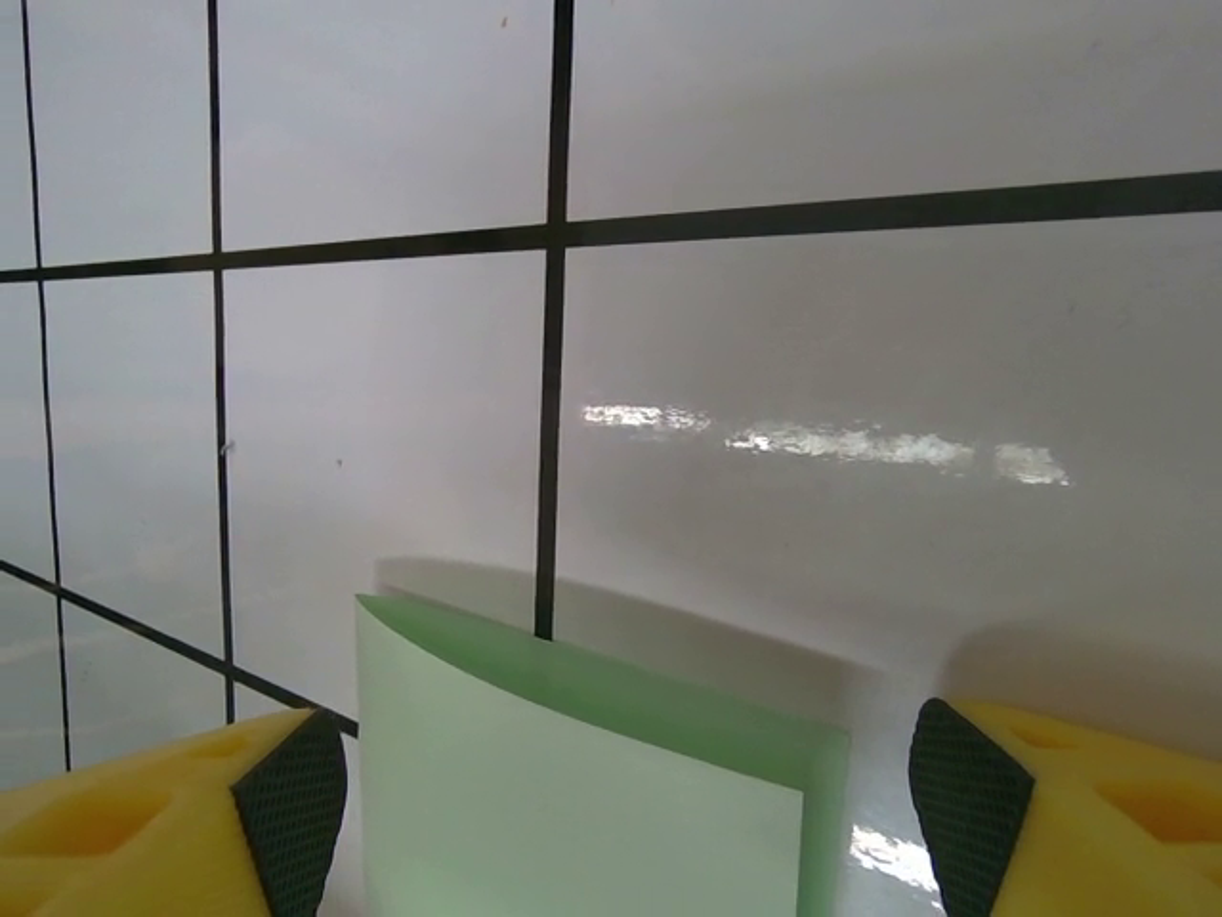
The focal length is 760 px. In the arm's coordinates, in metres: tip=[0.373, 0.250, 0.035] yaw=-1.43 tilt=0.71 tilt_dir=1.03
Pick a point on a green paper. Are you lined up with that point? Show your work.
Green paper: pixel (545, 778)
Where the gripper would land if lowered straight down: (711, 691)
Offset right in the picture ≈ -0.031 m
Offset up in the picture ≈ -0.021 m
Picture right, in the arm's axes = (cos(yaw), sin(yaw)) = (cos(-1.43), sin(-1.43)) = (0.140, -0.990)
Picture up, in the arm's axes = (-sin(yaw), cos(yaw)) = (0.990, 0.140)
Move = offset right × picture right + offset up × picture up = -0.031 × (0.140, -0.990) + (-0.021) × (0.990, 0.140) = (-0.025, 0.028) m
New position = tip + move = (0.373, 0.250) + (-0.025, 0.028) = (0.348, 0.278) m
Distance to move = √((-0.025)² + 0.028²) = 0.038 m
Lined up (within 0.02 m)? 0.038 ≥ 0.02, so no
